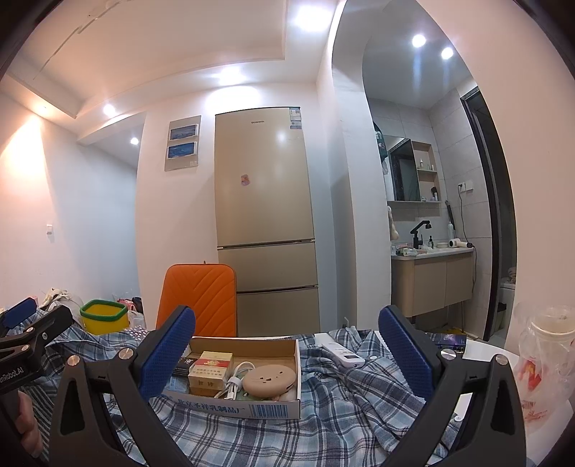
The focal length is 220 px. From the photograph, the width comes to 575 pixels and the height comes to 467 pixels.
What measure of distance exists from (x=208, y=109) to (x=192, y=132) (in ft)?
0.89

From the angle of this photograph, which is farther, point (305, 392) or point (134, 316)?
point (134, 316)

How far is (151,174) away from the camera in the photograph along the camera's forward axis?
1.61 metres

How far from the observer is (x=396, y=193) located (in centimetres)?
166.3

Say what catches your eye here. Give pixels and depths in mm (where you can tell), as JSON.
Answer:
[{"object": "white remote", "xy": [341, 354], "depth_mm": 353}, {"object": "plastic-wrapped bottle", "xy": [546, 355]}]

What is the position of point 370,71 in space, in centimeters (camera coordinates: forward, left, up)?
(135.7, -70.5, 145.4)

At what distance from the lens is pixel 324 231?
1693 millimetres

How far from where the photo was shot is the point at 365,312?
124.9cm

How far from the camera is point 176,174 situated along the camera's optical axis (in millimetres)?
1626

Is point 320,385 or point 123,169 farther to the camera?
point 123,169

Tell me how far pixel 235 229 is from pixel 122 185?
2928mm

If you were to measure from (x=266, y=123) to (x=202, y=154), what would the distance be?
2.481 ft

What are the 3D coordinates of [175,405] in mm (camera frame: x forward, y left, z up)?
(219, 158, -231)

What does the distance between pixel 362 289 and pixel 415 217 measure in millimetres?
961

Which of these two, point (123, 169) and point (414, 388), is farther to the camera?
point (123, 169)

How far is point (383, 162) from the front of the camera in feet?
4.74

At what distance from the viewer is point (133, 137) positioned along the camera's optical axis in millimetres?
2042

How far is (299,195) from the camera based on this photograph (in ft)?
3.80
